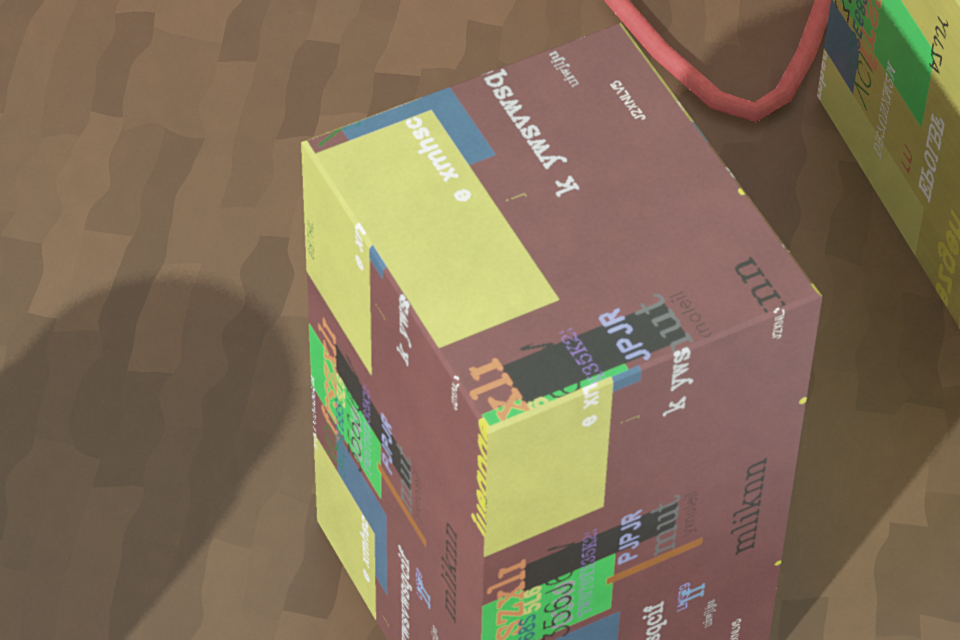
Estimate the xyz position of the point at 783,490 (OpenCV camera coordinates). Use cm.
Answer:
(6.1, 3.4, 66.1)

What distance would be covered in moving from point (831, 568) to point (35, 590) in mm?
176

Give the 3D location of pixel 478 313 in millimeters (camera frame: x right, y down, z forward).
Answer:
(0, -1, 608)

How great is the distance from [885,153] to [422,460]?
0.193 m

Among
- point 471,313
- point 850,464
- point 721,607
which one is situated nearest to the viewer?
point 471,313

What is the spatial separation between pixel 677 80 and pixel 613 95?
18.0 cm

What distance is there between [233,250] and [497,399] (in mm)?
200

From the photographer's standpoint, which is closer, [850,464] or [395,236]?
[395,236]

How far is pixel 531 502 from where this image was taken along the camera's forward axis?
617mm

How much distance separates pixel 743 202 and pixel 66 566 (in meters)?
0.191

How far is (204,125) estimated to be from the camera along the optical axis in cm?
80.8

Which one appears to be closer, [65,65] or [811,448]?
[811,448]

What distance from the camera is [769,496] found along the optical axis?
660mm

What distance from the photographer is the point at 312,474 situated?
29.30 inches

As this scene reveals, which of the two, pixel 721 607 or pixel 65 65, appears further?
pixel 65 65

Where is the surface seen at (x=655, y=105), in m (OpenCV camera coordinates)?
(0.034, -0.042, 0.640)

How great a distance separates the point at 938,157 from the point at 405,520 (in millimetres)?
168

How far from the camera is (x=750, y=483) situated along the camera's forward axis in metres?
0.652

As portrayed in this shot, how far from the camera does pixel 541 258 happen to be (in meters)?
0.616

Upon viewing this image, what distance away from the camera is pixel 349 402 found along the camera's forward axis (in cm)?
67.2

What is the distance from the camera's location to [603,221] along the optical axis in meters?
0.622

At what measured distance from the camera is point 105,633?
2.353ft

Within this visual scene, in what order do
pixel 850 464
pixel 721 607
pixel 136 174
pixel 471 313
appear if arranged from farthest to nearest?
pixel 136 174 → pixel 850 464 → pixel 721 607 → pixel 471 313
